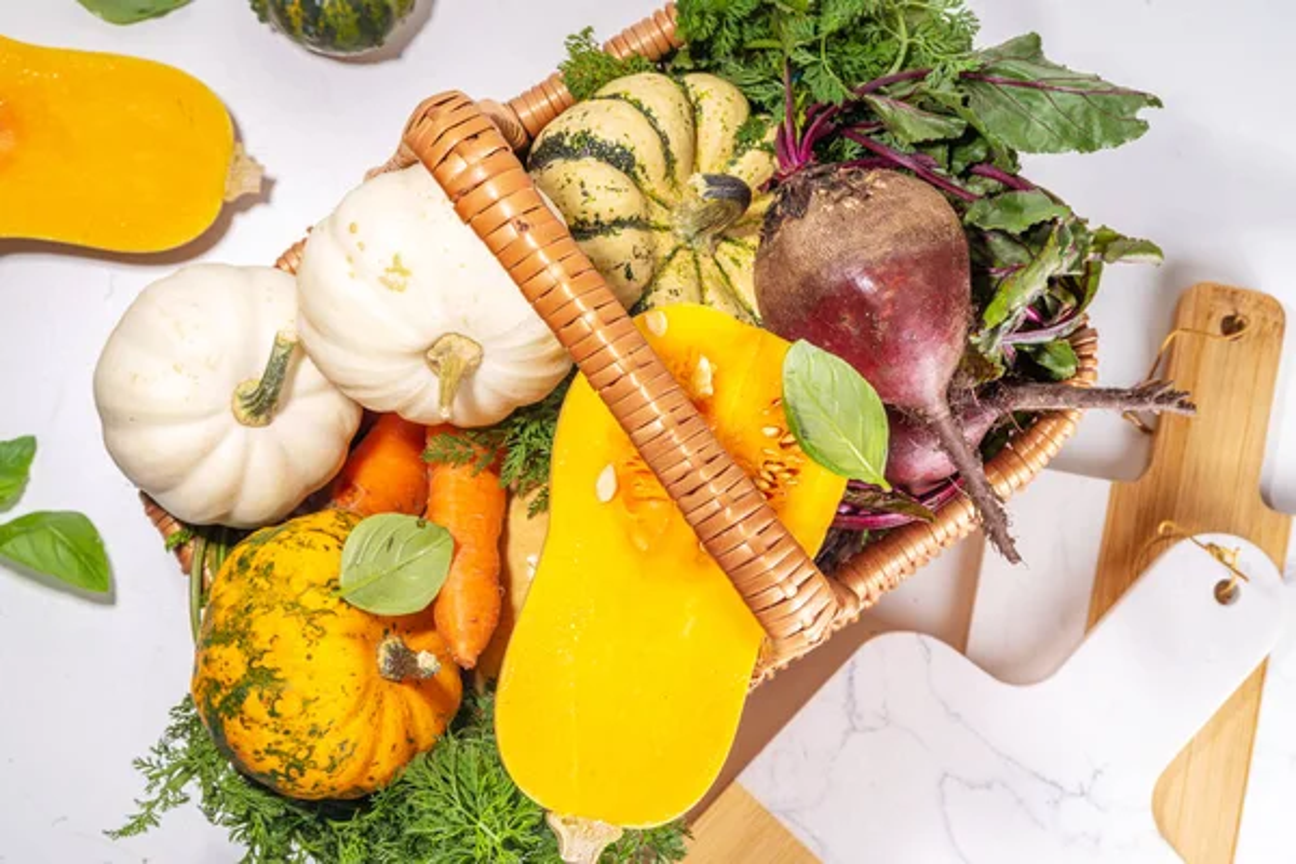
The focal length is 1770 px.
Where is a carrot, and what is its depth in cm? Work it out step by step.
Location: (471, 554)
Opposite edges: (456, 430), (471, 666)
Size in pixels = √((471 - 456)² + (666 - 430)²) = 236 px
True size ≈ 9.4 cm
Distance from the camera = focal length · true size / size in pixels = 1770 · 9.4 / 236 = 70.5 cm
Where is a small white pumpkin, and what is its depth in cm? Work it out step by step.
Location: (420, 309)
Opposite edges: (325, 221), (523, 405)
Size in pixels = √((523 - 325)² + (405 - 221)²) = 270 px
True size ≈ 9.8 cm
Distance from the camera = focal length · true size / size in pixels = 1770 · 9.8 / 270 = 64.2 cm
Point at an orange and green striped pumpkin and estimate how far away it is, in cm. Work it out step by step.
Location: (316, 668)
Opposite edges: (234, 549), (389, 780)
Size in pixels = √((389 - 234)² + (780 - 549)²) = 278 px
True size ≈ 10.2 cm
Distance from the camera = focal length · true size / size in pixels = 1770 · 10.2 / 278 = 64.9 cm
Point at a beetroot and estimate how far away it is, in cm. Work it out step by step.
Location: (878, 297)
Opposite edges: (804, 171), (1016, 560)
Size in pixels = √((1016 - 804)² + (560 - 171)²) = 443 px
True size ≈ 16.3 cm
Distance from the camera = focal length · true size / size in pixels = 1770 · 16.3 / 443 = 65.1 cm
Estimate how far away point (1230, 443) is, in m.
0.803
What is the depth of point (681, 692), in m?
0.602
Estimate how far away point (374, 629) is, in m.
0.663
